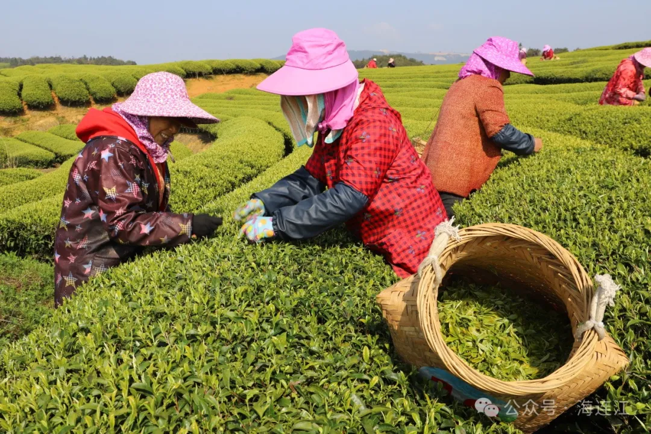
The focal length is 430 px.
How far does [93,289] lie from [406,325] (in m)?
2.00

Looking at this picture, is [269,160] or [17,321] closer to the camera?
[17,321]

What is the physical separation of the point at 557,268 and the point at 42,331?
8.54 feet

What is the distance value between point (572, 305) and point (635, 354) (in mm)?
451

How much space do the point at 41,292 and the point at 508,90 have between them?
19750mm

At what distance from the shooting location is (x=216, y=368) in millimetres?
1813

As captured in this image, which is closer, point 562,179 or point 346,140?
point 346,140

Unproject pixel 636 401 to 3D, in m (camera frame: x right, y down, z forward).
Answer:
(1.33, 0.79, 1.81)

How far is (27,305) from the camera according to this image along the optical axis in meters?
4.86

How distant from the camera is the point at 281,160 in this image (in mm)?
8984

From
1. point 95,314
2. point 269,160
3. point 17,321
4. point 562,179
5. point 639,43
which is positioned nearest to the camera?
point 95,314

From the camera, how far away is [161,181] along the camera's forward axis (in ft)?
10.5

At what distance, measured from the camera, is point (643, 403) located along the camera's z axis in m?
1.78

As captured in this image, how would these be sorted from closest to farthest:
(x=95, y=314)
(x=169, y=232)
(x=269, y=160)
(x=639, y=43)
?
(x=95, y=314), (x=169, y=232), (x=269, y=160), (x=639, y=43)

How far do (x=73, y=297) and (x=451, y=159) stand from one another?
317 cm

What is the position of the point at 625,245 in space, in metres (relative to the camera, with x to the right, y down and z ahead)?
(1.80, 0.17, 2.55)

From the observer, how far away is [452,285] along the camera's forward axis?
2.51m

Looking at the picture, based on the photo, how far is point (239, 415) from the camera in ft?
5.46

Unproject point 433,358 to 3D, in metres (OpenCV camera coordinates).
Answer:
(0.43, 0.56, 1.68)

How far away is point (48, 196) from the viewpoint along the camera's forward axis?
30.8 ft

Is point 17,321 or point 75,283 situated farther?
point 17,321

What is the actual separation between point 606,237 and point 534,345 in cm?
97

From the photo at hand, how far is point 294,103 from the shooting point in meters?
2.60
